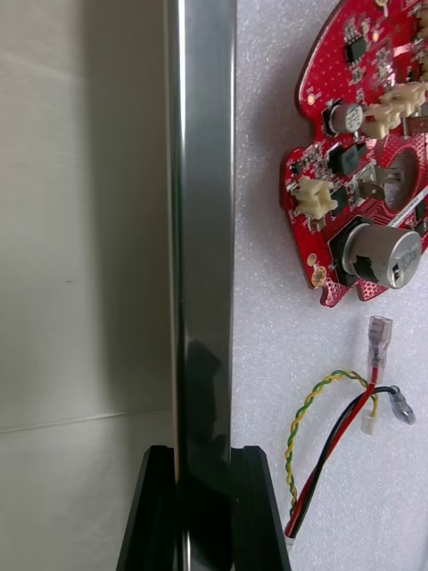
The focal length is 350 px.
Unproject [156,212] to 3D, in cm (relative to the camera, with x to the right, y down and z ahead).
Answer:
(-1.5, -2.2, 10.5)

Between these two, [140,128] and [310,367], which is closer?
[140,128]

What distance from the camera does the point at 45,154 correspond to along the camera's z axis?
0.285 ft

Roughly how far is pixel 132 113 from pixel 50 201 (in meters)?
0.033

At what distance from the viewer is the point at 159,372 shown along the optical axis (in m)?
0.119

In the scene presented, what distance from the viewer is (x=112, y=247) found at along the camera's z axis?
0.102 meters

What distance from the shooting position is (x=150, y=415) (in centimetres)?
12.1

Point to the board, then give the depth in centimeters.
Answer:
(365, 179), 14.4 centimeters

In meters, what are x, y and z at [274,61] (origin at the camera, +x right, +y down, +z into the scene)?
(0.023, -0.077, 0.120)

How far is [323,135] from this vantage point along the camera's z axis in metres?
0.129

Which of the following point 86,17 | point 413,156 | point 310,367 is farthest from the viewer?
point 310,367

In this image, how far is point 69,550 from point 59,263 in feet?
0.332

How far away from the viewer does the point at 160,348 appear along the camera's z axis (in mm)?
117

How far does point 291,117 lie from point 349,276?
0.070 metres

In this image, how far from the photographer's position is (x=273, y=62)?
0.120 meters

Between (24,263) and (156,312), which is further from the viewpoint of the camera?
(156,312)

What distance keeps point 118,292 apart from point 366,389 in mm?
153

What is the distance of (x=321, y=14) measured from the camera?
12.3 centimetres
